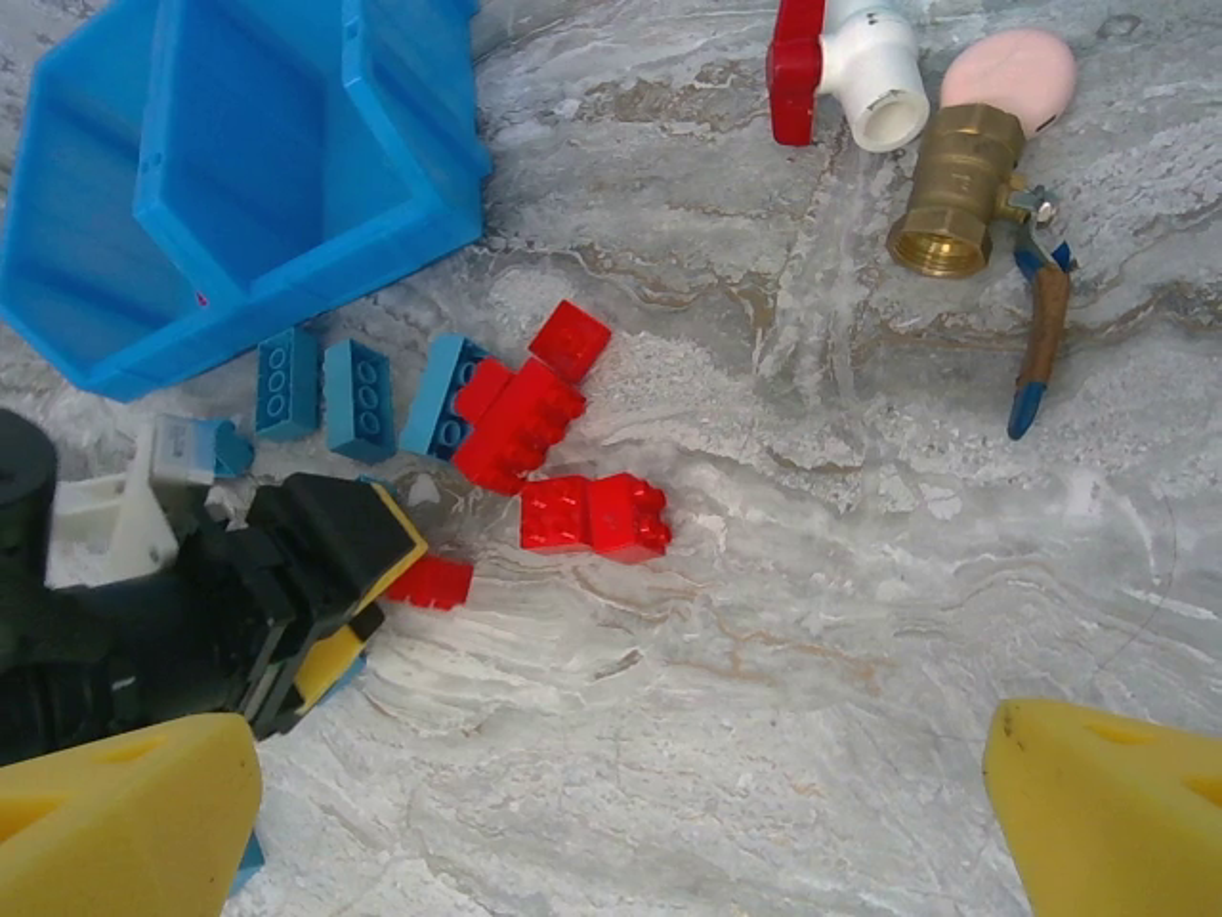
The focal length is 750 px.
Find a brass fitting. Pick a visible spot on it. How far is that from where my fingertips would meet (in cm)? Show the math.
Where the fingertips would meet: pixel (622, 741), depth ≈ 9.3 cm
Brass fitting: pixel (965, 180), depth ≈ 27.7 cm
Ahead = object depth − fingertip depth = 27.7 − 9.3 = 18.4 cm
Right of the fingertips ≈ 13.1 cm
Down from the fingertips ≈ -14.0 cm
Straight-line distance = √(ahead² + right² + down²) = √(18.4² + 13.1² + (-14.0)²) = 26.6 cm
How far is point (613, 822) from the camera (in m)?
0.306
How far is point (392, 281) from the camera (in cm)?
43.3
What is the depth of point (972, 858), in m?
0.248
